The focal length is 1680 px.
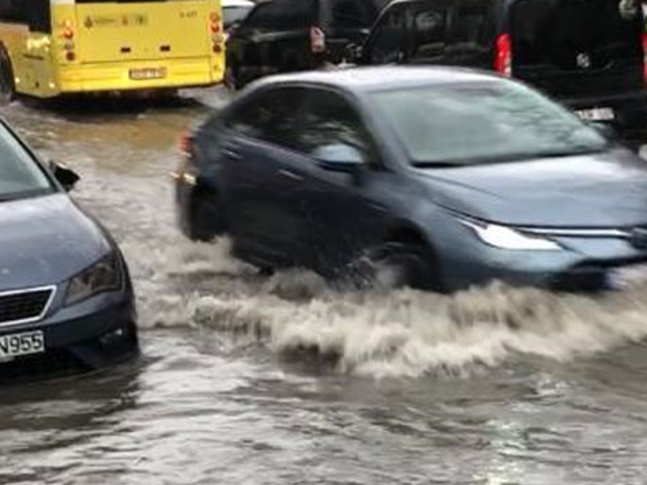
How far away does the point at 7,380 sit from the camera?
9.08 m

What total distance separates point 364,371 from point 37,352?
5.50ft

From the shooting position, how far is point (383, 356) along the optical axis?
8.95m

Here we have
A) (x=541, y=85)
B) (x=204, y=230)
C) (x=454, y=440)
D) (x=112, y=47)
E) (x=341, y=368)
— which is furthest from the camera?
(x=112, y=47)

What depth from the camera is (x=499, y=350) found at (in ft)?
28.7

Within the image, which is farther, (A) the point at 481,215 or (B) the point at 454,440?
(A) the point at 481,215

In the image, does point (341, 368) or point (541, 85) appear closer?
point (341, 368)

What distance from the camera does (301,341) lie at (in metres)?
9.49

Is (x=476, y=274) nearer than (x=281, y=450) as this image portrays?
No

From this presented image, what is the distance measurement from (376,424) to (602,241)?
191 cm

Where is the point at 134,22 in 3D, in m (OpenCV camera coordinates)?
(-2.67, -3.12, 24.42)

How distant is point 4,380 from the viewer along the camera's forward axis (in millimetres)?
9077

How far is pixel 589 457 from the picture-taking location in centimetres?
711

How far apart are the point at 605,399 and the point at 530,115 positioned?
3038mm

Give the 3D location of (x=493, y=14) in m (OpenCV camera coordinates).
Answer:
(1.56, -2.10, 15.45)

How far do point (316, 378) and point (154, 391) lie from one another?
0.84 meters

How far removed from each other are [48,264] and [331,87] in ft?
8.58

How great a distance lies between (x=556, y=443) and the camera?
24.1 ft

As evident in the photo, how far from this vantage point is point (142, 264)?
40.2 feet

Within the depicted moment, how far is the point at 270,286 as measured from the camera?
1092 cm

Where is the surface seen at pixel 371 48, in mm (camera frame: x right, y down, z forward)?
(476, -1917, 16729)

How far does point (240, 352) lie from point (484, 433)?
2.34m

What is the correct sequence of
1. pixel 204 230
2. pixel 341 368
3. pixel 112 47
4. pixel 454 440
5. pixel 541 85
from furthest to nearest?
pixel 112 47 → pixel 541 85 → pixel 204 230 → pixel 341 368 → pixel 454 440
